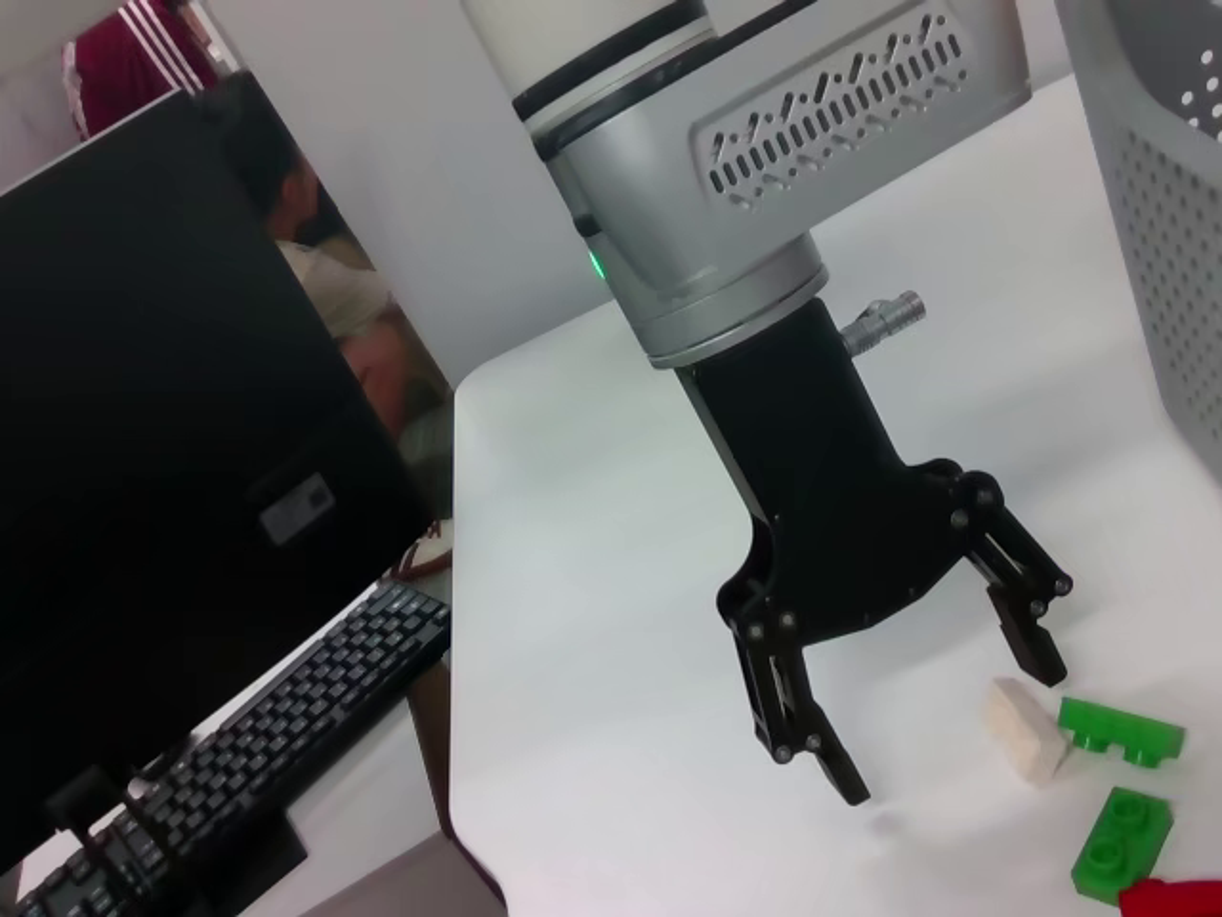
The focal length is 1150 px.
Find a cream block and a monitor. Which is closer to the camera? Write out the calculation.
Cream block: pixel (1030, 730), depth ~ 36.4 cm
Monitor: pixel (174, 440), depth ~ 70.5 cm
Depths: 36.4 < 70.5
Closer to the camera: cream block
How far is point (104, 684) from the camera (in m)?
0.732
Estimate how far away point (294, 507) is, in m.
0.771
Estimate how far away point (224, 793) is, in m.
0.822
